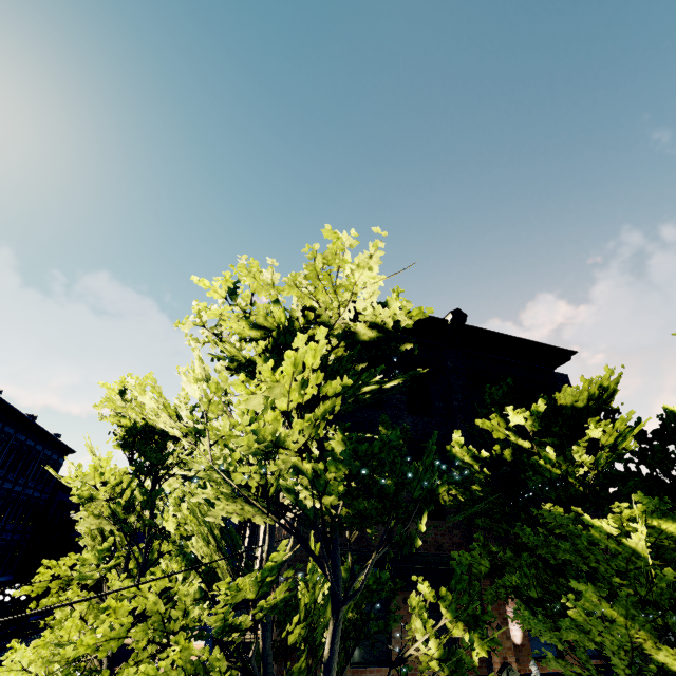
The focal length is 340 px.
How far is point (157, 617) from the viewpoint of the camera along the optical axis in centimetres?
522

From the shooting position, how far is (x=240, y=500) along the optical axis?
4781 millimetres

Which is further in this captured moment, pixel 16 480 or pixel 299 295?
pixel 16 480

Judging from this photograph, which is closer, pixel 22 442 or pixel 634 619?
pixel 634 619

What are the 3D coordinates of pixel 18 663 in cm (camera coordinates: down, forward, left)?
(732, 759, 718)

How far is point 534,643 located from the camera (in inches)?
429

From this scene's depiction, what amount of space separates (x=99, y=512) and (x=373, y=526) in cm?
836

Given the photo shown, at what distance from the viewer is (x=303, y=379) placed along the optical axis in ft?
10.5

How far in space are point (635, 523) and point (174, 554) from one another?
11.8 meters

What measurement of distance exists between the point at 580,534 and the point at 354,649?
4239 mm

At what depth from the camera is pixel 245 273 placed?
500 centimetres

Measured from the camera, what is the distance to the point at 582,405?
25.8 feet

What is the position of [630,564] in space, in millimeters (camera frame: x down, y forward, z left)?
(3663, 5465, -4722)

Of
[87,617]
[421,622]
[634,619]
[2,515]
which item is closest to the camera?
[421,622]

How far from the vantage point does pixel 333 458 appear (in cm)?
335

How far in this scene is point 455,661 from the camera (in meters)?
4.29

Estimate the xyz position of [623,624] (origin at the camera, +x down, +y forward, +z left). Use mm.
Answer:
(4468, 5266, -4451)

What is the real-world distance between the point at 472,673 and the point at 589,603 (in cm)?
451

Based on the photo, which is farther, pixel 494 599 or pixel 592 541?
pixel 494 599

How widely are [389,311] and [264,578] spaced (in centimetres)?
362

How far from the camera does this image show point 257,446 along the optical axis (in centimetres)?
320

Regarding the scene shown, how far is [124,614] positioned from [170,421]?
496cm

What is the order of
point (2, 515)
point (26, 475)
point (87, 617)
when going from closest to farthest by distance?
point (87, 617)
point (2, 515)
point (26, 475)
